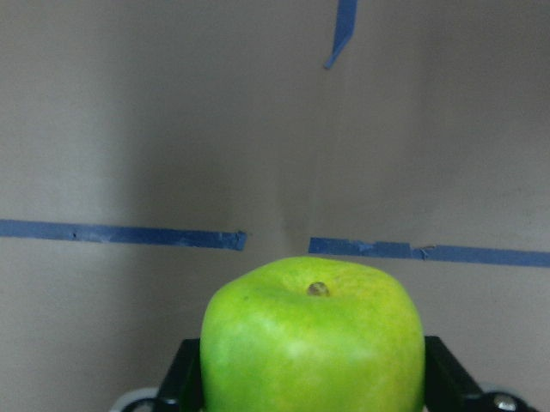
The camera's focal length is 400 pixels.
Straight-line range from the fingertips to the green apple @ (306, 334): 3.2cm.
